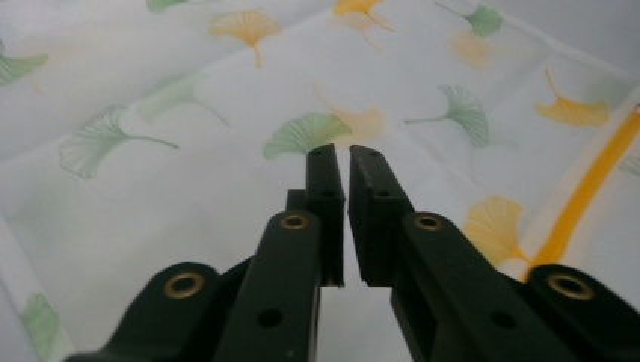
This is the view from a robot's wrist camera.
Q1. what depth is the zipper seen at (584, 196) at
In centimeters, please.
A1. about 19.9 cm

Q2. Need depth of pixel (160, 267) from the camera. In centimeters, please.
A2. about 15.5 cm

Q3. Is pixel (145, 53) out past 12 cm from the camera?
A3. yes

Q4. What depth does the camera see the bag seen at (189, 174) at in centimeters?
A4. about 18.5 cm

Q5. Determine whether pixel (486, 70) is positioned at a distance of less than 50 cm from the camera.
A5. yes

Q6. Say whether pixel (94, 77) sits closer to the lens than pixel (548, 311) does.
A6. no

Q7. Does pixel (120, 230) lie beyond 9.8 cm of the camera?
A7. yes

